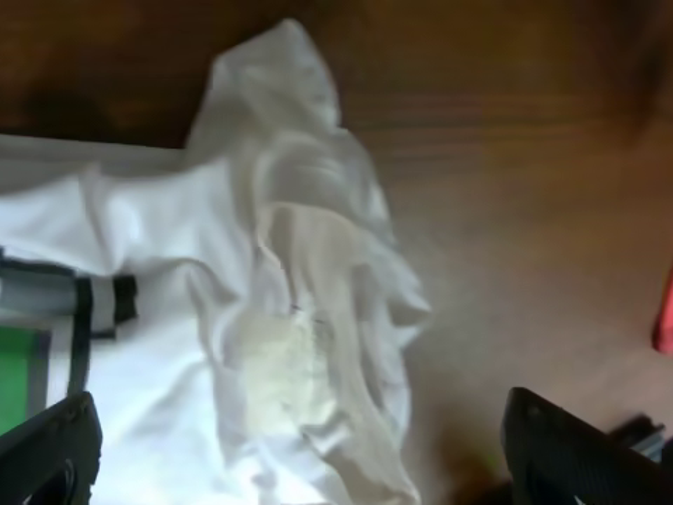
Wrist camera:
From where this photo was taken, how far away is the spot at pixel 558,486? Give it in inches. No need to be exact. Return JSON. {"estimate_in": 3}
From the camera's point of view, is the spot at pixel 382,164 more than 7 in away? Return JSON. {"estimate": true}
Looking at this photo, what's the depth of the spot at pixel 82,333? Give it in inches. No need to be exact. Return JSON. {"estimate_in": 7}
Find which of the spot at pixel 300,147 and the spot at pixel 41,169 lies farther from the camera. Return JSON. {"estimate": "spot at pixel 300,147"}
